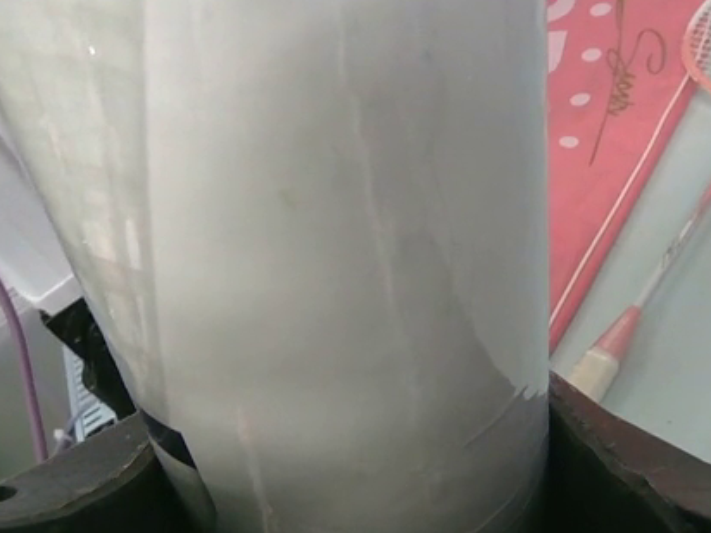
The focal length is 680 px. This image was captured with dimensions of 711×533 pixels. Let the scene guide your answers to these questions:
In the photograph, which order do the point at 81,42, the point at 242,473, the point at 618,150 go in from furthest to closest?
the point at 618,150, the point at 242,473, the point at 81,42

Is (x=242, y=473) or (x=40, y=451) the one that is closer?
(x=242, y=473)

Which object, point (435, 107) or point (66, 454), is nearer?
point (435, 107)

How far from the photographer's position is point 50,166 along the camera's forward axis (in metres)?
0.068

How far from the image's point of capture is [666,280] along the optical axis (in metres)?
0.469

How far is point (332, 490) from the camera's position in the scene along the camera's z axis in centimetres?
7.8

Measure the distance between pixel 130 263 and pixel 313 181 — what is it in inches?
0.83

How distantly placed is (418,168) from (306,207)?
1.1cm

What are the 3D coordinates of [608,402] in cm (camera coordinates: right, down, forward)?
(16.3, 8.8, 42.5)

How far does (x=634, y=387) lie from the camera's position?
1.395 ft

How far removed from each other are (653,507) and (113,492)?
0.061 metres

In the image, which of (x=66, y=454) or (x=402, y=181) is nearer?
(x=402, y=181)

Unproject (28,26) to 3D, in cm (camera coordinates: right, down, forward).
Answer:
(-2.8, -2.1, 6.0)

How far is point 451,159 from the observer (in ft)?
0.215

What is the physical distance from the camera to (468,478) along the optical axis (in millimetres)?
83

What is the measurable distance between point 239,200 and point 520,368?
4.2cm

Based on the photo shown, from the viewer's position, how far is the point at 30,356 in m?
0.701

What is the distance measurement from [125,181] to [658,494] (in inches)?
2.62

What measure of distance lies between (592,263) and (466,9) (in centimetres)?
46.3

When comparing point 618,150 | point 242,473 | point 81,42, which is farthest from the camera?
point 618,150

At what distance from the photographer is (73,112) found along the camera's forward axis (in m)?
0.063

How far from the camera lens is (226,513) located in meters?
0.085

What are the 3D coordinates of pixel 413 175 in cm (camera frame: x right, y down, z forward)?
(0.6, -0.9, 6.5)
